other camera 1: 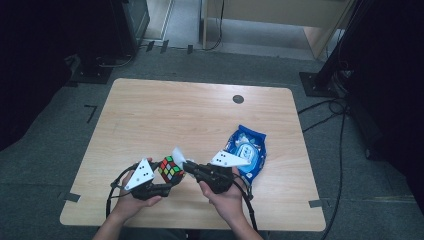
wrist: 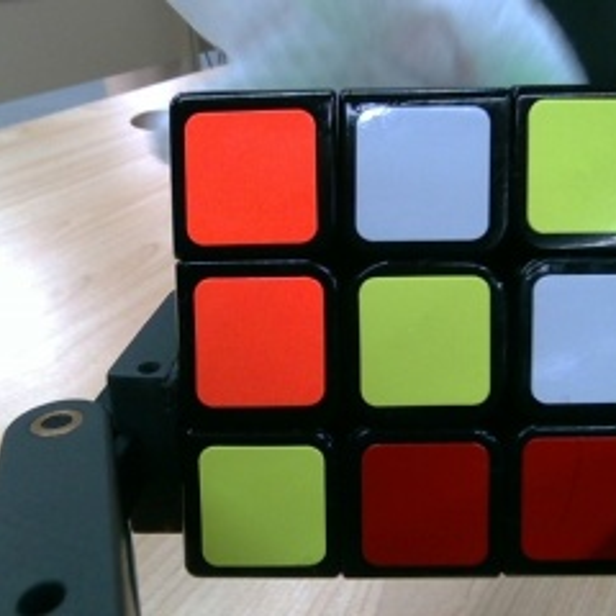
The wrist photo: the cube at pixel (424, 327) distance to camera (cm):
7
